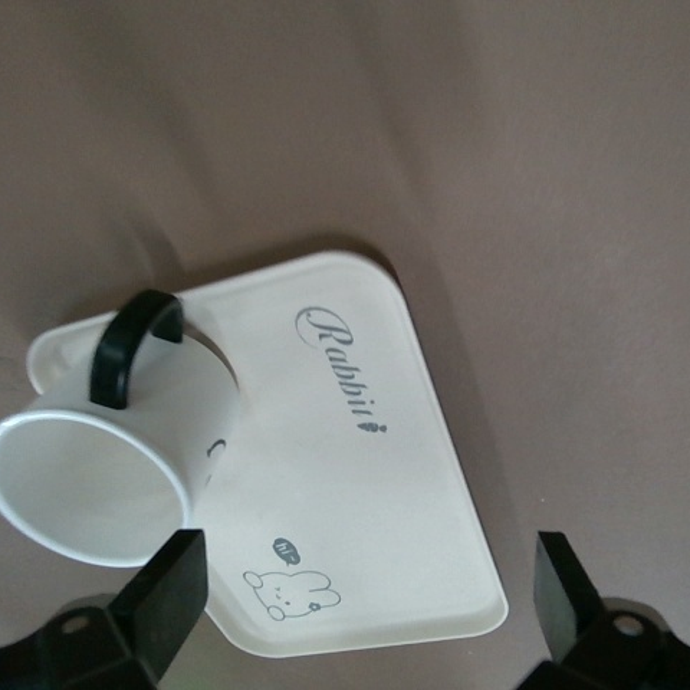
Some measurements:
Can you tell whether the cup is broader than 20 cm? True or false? false
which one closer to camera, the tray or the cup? the cup
